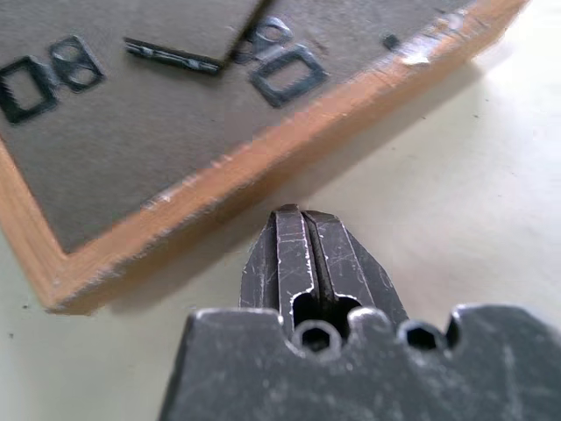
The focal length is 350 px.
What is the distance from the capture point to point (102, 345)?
10.4cm

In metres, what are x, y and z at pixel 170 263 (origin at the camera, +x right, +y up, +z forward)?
(-0.034, -0.017, 0.110)

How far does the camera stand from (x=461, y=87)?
126mm

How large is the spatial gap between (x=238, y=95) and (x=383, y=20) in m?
0.050

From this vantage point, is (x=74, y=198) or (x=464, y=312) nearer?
(x=464, y=312)

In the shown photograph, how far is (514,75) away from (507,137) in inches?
1.04

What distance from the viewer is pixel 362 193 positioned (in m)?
0.113

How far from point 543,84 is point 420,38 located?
0.057m

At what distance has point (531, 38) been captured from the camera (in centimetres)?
13.0

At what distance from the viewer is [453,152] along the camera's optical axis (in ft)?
0.386

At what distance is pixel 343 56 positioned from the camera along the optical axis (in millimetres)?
104

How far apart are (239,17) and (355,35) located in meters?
0.036

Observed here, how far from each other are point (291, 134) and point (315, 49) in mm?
29

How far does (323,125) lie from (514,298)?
0.076 metres

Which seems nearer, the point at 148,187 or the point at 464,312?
the point at 464,312

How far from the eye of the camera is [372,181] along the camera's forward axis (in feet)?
0.376

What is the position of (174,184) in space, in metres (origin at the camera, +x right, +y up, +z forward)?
(-0.028, 0.007, 0.096)

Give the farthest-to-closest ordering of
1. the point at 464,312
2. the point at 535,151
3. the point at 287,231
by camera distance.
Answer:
the point at 535,151, the point at 287,231, the point at 464,312

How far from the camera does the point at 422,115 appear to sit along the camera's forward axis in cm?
12.3

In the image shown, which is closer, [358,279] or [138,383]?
[358,279]

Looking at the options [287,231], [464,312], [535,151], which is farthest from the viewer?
[535,151]

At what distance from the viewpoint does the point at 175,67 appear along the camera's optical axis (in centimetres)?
10.8

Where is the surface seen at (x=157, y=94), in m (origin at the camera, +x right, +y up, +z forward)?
(-0.036, 0.036, 0.106)
